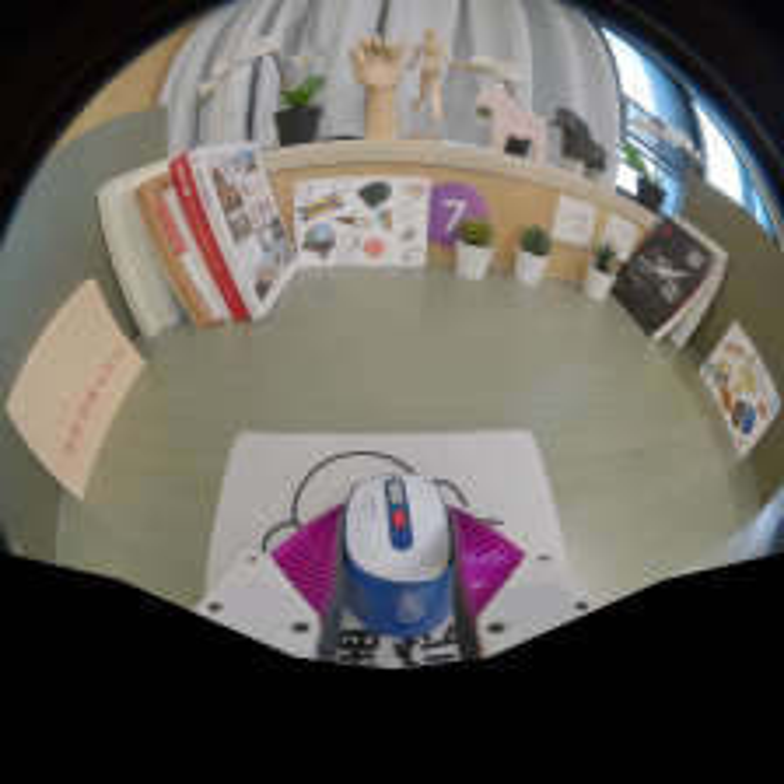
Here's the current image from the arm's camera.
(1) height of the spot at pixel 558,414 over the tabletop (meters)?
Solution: 0.000
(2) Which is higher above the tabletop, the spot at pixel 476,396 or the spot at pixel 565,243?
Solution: spot at pixel 565,243
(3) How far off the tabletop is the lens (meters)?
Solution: 0.208
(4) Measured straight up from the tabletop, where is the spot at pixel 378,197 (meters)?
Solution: 0.113
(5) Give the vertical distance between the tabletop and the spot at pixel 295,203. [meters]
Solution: 0.111
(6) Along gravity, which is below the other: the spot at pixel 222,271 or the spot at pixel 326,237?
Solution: spot at pixel 326,237
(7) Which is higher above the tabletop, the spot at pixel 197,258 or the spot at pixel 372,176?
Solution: spot at pixel 372,176
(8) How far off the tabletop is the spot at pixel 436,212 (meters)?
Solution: 0.090
